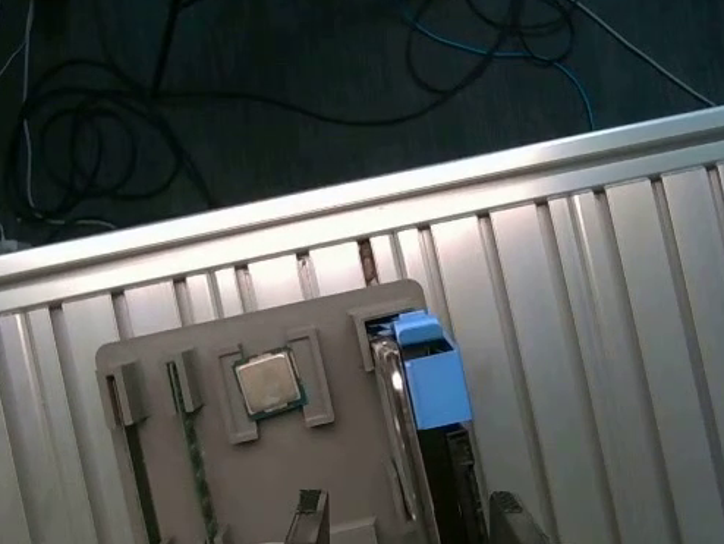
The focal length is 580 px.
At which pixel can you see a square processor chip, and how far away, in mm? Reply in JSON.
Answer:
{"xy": [268, 381], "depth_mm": 346}

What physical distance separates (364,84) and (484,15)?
0.989ft

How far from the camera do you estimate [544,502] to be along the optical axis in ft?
1.20

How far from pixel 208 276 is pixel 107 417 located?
10.2 cm

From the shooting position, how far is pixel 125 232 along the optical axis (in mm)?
367

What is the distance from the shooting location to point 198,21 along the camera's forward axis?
1.23 metres

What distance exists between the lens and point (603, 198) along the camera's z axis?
384 millimetres

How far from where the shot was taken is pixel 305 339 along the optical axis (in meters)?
0.35

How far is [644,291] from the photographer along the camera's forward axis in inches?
14.88

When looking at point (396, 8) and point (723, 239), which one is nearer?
point (723, 239)

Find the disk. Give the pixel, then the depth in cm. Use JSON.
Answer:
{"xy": [450, 487], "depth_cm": 21.4}

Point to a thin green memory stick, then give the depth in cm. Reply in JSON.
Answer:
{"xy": [195, 456], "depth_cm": 33.8}

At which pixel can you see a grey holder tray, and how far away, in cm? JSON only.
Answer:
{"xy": [342, 321], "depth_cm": 36.1}

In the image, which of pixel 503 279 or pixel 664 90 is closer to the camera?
pixel 503 279

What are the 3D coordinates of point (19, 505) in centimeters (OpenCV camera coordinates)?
(-21.3, 14.5, 35.4)

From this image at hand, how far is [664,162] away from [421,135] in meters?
0.88

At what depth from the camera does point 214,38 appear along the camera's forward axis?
48.21 inches

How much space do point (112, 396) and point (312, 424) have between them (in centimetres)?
11.7

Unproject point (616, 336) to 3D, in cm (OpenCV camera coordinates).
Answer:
(16.7, 4.2, 37.5)

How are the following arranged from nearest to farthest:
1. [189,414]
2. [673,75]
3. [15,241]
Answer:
[189,414], [15,241], [673,75]

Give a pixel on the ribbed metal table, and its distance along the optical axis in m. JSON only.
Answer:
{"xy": [663, 318], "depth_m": 0.377}

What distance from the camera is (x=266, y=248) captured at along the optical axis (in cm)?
37.2
